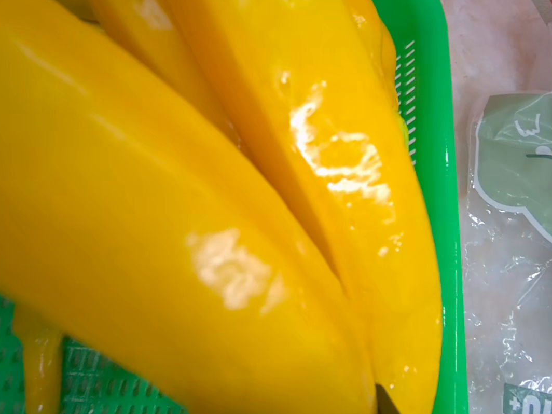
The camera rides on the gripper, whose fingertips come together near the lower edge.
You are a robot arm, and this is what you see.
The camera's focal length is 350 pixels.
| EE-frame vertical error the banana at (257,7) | 8.9 cm up |
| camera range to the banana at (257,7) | 6.2 cm |
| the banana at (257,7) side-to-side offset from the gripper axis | 0.8 cm left |
